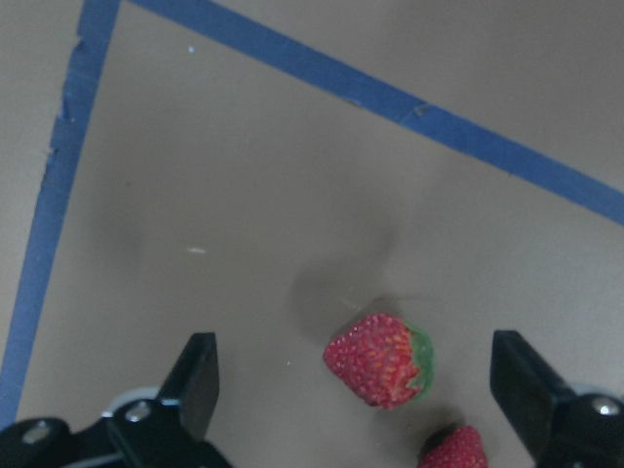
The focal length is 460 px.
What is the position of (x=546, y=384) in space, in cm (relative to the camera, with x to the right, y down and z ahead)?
(5.5, 3.7, 11.0)

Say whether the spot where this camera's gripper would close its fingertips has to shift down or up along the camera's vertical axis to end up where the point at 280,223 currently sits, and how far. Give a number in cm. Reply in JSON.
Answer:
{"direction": "up", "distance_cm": 4.2}

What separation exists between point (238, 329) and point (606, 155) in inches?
5.65

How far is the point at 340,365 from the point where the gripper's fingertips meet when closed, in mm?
9

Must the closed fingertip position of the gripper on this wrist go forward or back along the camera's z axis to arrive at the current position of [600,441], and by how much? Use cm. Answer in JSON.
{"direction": "back", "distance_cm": 7.2}

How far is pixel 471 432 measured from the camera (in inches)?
7.48

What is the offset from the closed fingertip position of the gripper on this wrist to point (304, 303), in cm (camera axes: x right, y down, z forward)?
(-1.7, -1.2, 1.2)

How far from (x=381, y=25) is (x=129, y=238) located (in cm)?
10.9

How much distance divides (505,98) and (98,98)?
0.420ft

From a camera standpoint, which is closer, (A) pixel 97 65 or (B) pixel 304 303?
(A) pixel 97 65

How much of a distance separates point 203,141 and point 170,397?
79 mm

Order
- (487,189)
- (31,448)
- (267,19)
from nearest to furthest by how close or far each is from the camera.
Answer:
(31,448) → (267,19) → (487,189)

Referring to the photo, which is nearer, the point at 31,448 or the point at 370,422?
the point at 31,448

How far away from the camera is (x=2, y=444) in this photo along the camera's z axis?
0.090 meters

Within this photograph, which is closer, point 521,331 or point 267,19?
point 267,19

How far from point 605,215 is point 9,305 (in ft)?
0.720

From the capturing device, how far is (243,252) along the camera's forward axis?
6.41 inches

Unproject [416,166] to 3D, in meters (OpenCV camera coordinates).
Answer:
(0.032, -0.022, 0.152)

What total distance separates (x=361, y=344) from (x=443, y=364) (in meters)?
0.047

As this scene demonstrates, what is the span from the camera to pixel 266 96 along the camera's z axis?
5.63 inches

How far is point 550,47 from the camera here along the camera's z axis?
0.455 feet

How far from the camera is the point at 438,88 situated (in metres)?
0.143

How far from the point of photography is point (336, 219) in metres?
0.159

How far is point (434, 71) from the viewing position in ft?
0.463

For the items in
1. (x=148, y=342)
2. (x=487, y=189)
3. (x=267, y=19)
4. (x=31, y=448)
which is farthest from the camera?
(x=148, y=342)

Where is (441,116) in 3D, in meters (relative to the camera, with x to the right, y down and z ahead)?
(0.039, -0.037, 0.146)

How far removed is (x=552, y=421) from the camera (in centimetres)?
10.5
